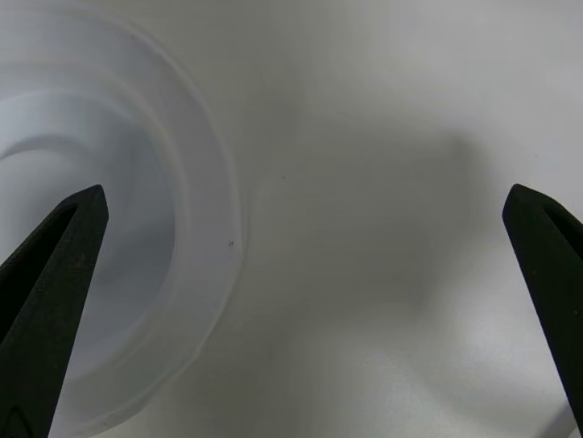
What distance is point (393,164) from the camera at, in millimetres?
162 mm.

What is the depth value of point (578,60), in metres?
0.164 m.

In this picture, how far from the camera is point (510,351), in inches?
6.4 in.

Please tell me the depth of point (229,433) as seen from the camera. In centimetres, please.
15.9 cm.

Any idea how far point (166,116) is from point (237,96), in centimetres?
2.5 cm.

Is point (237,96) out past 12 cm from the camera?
Yes.

